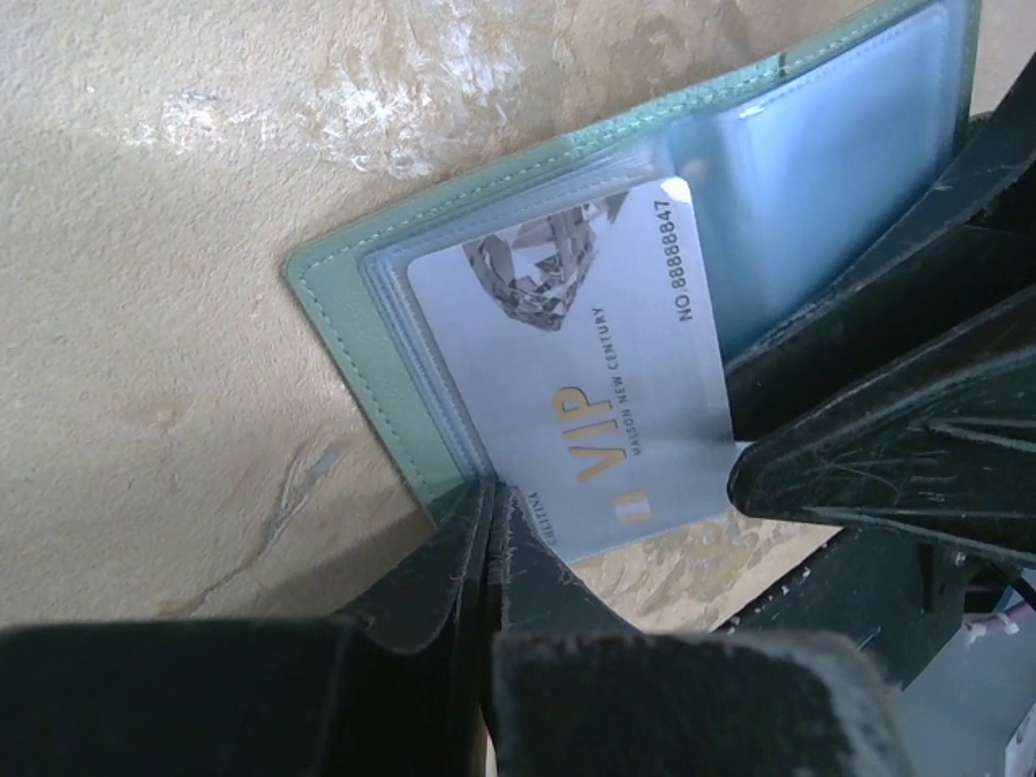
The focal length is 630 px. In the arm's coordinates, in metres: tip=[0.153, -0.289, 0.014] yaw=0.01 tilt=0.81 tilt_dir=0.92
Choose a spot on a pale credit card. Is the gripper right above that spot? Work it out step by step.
Pale credit card: pixel (570, 316)
Where the gripper would land: (481, 490)
Offset right in the picture ≈ 0.009 m
Offset up in the picture ≈ 0.043 m
Picture right, in the arm's axes = (cos(yaw), sin(yaw)) = (cos(0.01), sin(0.01)) = (1.000, 0.010)
Picture up, in the arm's axes = (-sin(yaw), cos(yaw)) = (-0.010, 1.000)
Move = offset right * picture right + offset up * picture up = 0.009 * (1.000, 0.010) + 0.043 * (-0.010, 1.000) = (0.009, 0.043) m
Target = tip + move = (0.153, -0.289) + (0.009, 0.043) = (0.162, -0.246) m
Distance to move = sqrt(0.009^2 + 0.043^2) = 0.044 m
Lined up (within 0.02 m)? 0.044 >= 0.02, so no
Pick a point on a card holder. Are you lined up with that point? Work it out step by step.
Card holder: pixel (803, 149)
Where the gripper would land: (481, 490)
Offset right in the picture ≈ 0.054 m
Offset up in the picture ≈ 0.077 m
Picture right, in the arm's axes = (cos(yaw), sin(yaw)) = (cos(0.01), sin(0.01)) = (1.000, 0.010)
Picture up, in the arm's axes = (-sin(yaw), cos(yaw)) = (-0.010, 1.000)
Move = offset right * picture right + offset up * picture up = 0.054 * (1.000, 0.010) + 0.077 * (-0.010, 1.000) = (0.053, 0.078) m
Target = tip + move = (0.153, -0.289) + (0.053, 0.078) = (0.206, -0.211) m
Distance to move = sqrt(0.053^2 + 0.078^2) = 0.094 m
Lined up (within 0.02 m)? 0.094 >= 0.02, so no
